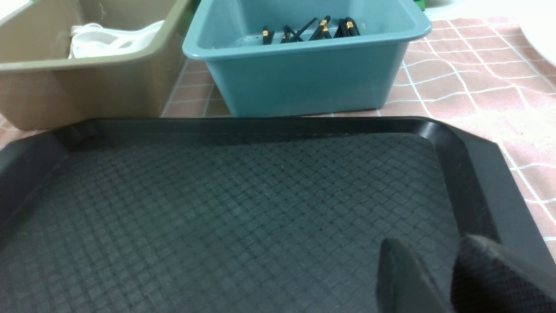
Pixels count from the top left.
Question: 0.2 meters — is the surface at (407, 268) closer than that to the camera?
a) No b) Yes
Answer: b

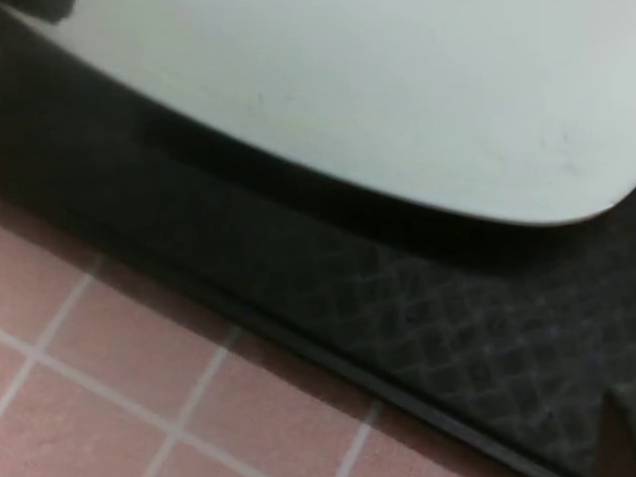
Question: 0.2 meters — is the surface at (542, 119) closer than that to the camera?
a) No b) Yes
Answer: a

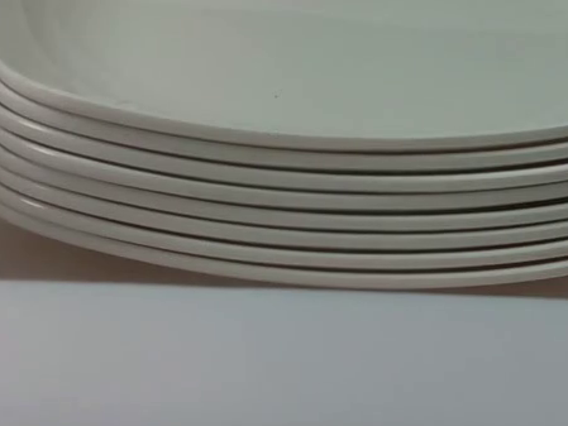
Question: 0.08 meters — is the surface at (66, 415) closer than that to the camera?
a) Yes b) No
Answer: b

